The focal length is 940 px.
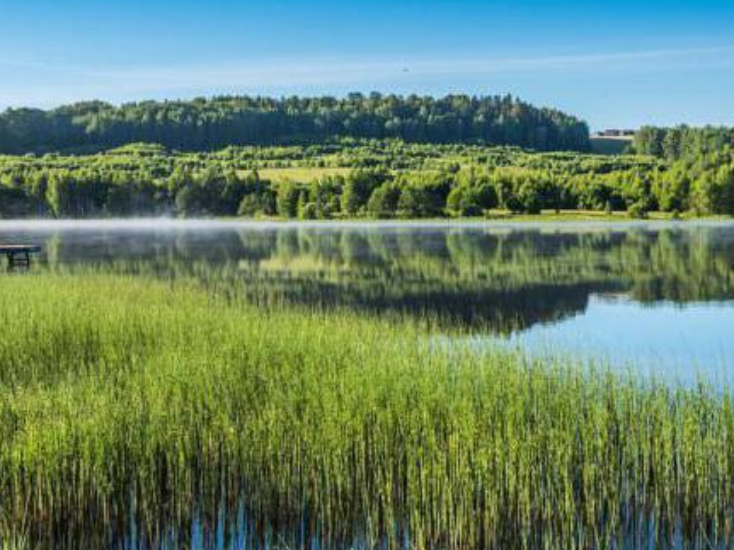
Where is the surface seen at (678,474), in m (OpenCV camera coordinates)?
(2.94, 1.89, 9.12)

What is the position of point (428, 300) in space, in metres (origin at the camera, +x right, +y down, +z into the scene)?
(1.86, 0.78, 28.89)

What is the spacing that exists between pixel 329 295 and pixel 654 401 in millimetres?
19699

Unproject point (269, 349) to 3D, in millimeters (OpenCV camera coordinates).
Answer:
(-1435, 1106, 13743)

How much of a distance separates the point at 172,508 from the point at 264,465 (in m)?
1.07

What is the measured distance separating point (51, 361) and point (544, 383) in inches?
284

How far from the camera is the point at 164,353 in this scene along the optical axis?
1348 centimetres

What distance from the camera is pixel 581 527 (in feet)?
25.4

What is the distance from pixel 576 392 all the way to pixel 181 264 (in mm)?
33135

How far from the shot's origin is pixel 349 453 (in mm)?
9338

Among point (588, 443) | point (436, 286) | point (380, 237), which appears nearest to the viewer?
point (588, 443)

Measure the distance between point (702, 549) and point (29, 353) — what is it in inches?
399

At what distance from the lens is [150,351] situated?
14056 millimetres

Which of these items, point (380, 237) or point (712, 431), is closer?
point (712, 431)

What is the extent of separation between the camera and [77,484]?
8.53 metres

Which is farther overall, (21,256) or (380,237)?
(380,237)

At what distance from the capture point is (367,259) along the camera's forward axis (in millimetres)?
48619

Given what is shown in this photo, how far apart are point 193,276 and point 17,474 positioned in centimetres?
2583

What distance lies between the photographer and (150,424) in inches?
375

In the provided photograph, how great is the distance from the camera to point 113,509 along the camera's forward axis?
8312mm

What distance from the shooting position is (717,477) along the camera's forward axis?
9056mm

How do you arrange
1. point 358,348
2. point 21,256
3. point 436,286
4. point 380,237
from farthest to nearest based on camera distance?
1. point 380,237
2. point 21,256
3. point 436,286
4. point 358,348

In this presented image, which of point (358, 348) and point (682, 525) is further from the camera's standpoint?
point (358, 348)
